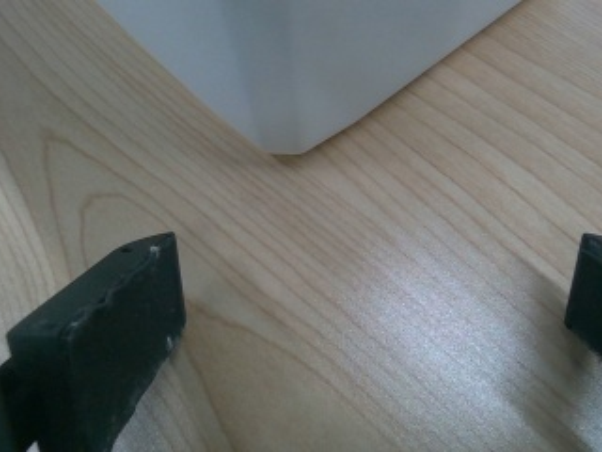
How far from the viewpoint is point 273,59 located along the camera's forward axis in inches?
3.28

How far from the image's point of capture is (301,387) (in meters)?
0.09

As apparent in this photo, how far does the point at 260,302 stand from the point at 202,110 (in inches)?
2.60

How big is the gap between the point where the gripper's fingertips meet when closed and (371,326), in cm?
2.3

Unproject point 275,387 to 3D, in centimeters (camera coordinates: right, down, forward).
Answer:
(-0.6, 3.6, 9.2)

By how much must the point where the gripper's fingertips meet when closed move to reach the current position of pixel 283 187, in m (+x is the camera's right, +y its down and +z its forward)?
(-0.024, -0.017, 0.005)

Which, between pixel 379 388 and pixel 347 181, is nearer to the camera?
pixel 379 388

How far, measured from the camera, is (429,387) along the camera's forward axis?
89 mm

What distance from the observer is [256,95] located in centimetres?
9.3

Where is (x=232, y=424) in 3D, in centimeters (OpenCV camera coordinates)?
(-1.5, 4.3, 9.0)

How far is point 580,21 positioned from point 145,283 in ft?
0.54

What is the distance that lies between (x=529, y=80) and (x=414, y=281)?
8.1 cm

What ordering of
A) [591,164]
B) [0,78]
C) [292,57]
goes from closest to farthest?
[292,57] < [591,164] < [0,78]

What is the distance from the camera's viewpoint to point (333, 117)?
0.355 feet

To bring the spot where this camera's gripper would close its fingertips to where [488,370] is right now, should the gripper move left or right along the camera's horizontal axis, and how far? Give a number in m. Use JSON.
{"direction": "right", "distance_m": 0.023}

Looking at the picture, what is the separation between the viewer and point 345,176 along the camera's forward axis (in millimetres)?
116

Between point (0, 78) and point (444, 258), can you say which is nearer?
point (444, 258)

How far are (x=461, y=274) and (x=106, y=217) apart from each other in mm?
96

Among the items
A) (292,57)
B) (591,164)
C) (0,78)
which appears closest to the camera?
(292,57)

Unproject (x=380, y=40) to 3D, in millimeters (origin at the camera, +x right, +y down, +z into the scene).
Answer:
(20, -45, 99)

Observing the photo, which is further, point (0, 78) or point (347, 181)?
point (0, 78)

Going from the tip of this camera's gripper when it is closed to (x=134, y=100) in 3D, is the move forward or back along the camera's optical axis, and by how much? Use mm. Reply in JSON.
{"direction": "forward", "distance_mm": 25}

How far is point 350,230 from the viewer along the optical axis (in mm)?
108

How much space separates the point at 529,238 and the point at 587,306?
3.1 cm

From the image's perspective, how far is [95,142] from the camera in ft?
0.42

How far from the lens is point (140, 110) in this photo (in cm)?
13.4

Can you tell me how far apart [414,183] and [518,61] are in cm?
6.2
